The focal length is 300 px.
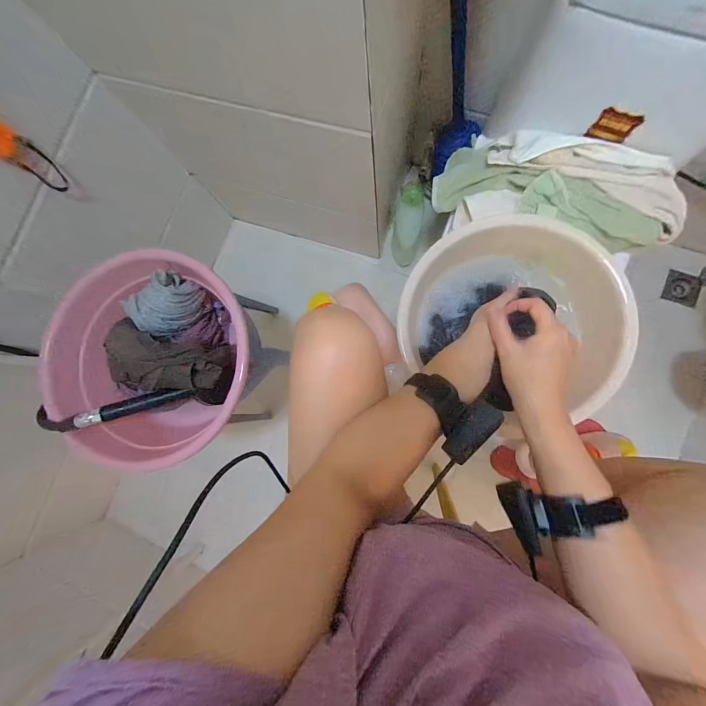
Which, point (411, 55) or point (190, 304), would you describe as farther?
point (411, 55)

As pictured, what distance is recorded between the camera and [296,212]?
42.66 inches

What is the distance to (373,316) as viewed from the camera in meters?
0.898

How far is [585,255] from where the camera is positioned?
48.0 centimetres

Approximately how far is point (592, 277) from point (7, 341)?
1151 millimetres

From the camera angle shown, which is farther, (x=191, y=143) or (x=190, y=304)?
(x=191, y=143)

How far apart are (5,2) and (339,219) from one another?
816 mm

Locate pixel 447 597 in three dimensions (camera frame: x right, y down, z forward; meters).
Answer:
(0.067, 0.174, 0.216)

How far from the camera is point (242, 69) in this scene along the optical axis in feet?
2.782

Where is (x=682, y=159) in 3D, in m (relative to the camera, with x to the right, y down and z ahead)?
(0.552, -0.324, 0.509)

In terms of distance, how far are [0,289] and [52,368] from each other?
33.7cm

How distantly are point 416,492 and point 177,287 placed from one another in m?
0.869

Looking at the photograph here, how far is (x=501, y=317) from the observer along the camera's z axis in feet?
1.180

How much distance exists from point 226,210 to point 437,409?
1053 millimetres

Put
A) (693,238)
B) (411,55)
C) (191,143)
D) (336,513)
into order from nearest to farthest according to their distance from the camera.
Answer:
(336,513) < (411,55) < (191,143) < (693,238)

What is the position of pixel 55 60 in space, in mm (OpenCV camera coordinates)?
(-567, -558, 578)

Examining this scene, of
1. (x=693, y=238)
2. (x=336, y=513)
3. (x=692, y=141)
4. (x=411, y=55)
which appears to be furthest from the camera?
(x=693, y=238)

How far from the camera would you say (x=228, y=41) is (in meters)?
0.810

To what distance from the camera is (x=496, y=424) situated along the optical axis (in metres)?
0.324

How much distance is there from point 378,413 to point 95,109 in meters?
0.899

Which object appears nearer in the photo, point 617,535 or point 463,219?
point 617,535

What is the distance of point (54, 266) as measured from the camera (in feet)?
2.181

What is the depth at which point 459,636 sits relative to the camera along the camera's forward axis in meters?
0.188
